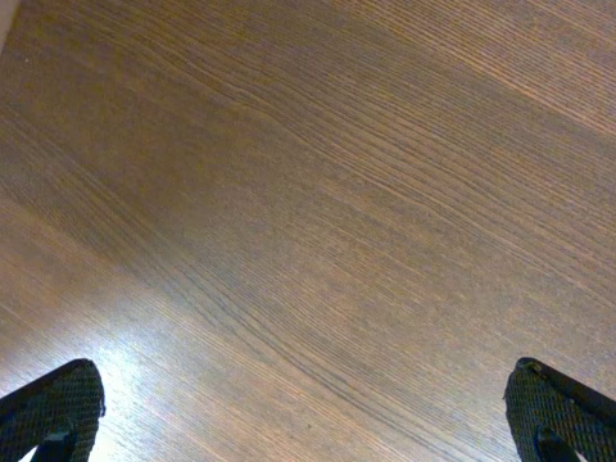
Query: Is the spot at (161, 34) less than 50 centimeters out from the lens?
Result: Yes
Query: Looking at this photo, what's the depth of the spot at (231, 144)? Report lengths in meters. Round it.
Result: 0.35 meters
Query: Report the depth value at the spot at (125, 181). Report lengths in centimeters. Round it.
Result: 37 centimeters
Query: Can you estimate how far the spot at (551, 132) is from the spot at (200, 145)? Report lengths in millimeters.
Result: 272 millimeters
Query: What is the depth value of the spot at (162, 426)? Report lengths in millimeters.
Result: 373 millimeters
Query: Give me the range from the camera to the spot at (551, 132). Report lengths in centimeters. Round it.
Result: 30 centimeters
